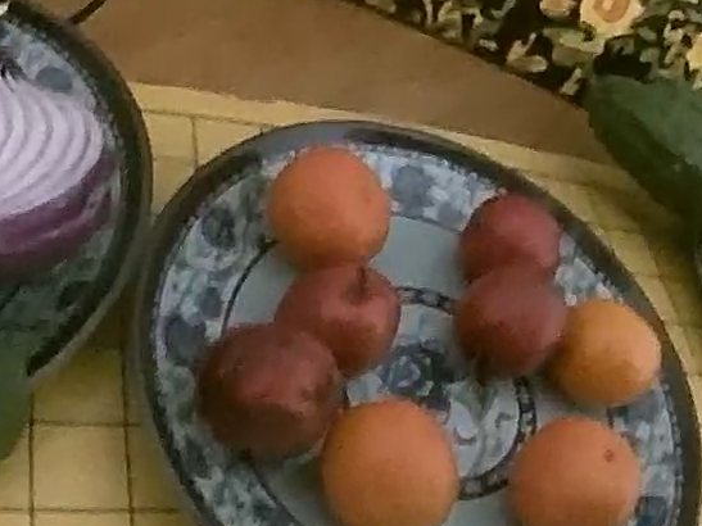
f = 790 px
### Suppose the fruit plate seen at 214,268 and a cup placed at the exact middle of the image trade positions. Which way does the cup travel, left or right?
Left

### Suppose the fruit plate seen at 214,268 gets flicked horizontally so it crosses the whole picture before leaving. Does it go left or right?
Right

